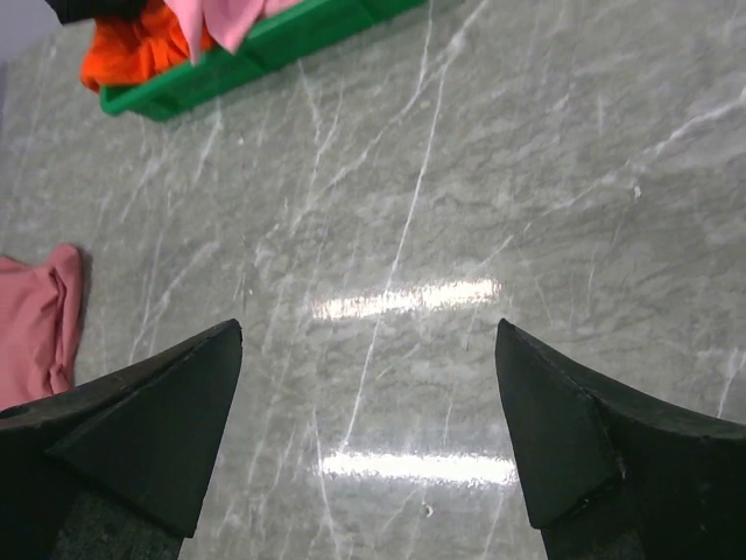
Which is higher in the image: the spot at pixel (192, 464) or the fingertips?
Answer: The fingertips.
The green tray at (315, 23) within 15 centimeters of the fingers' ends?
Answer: No.
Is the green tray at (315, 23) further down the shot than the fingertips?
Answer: No.
